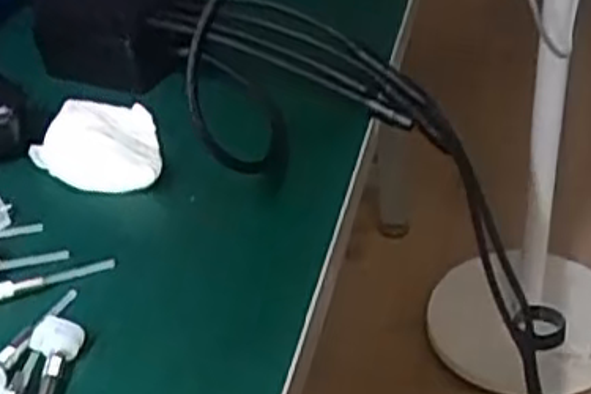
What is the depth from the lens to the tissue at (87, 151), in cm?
45.7
